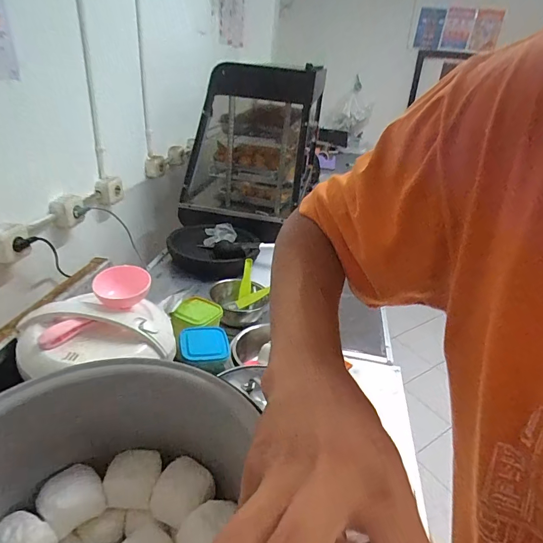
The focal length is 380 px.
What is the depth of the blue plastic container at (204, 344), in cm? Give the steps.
Edge pixels: (178, 344), (229, 344)
Real span ≈ 10.5 cm
Span in pixels = 229 - 178 = 51 px
Distance from the camera = focal length * real span / span in pixels = 380 * 10.5 / 51 = 78.2 cm
